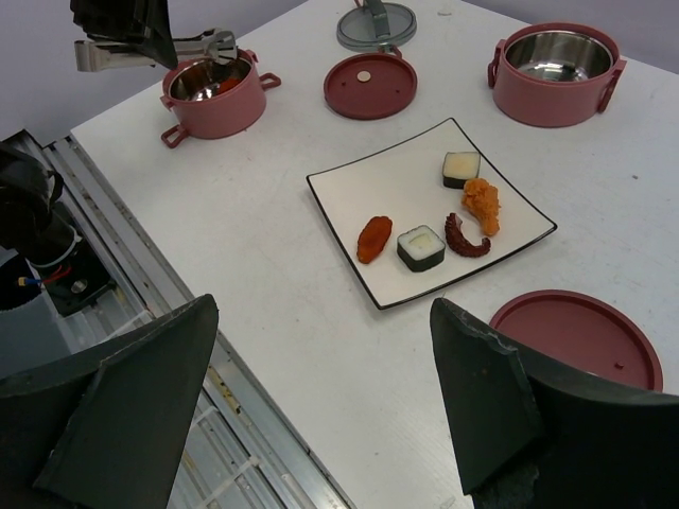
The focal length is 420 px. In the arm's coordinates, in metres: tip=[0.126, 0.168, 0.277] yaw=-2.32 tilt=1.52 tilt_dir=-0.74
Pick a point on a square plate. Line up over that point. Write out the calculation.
Square plate: at (397, 182)
Spot straight below the gripper: (374, 457)
Offset right in the image ≈ 0.043 m
Offset up in the image ≈ 0.314 m
Image right, in the arm's axes = (cos(yaw), sin(yaw)) = (cos(-2.32), sin(-2.32)) = (-0.681, -0.732)
Image up, in the arm's axes = (-sin(yaw), cos(yaw)) = (0.732, -0.681)
Move = offset right * image right + offset up * image up = 0.043 * (-0.681, -0.732) + 0.314 * (0.732, -0.681) = (0.201, -0.245) m
New position = tip + move = (0.126, 0.168) + (0.201, -0.245) = (0.327, -0.077) m
Distance to move = sqrt(0.201^2 + (-0.245)^2) = 0.317 m
Already lined up (within 0.02 m)? 0.317 >= 0.02, so no
